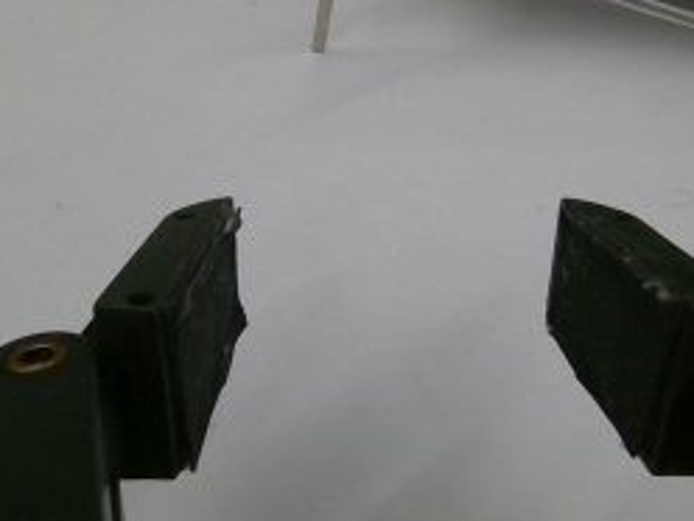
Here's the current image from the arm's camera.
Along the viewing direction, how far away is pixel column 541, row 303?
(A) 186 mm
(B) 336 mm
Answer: (A)
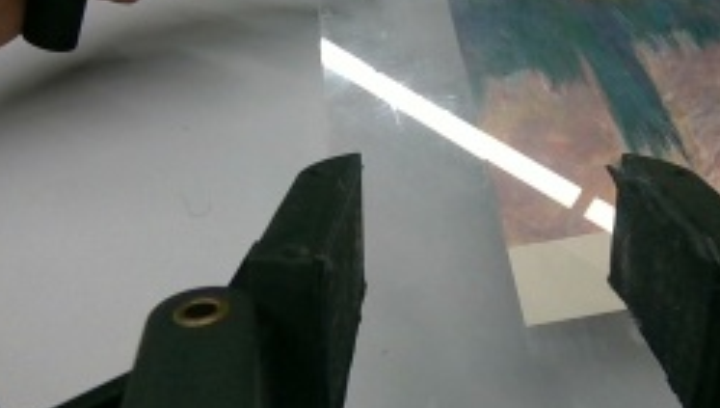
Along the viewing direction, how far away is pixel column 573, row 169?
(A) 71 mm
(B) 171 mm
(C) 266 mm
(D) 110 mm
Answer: (B)
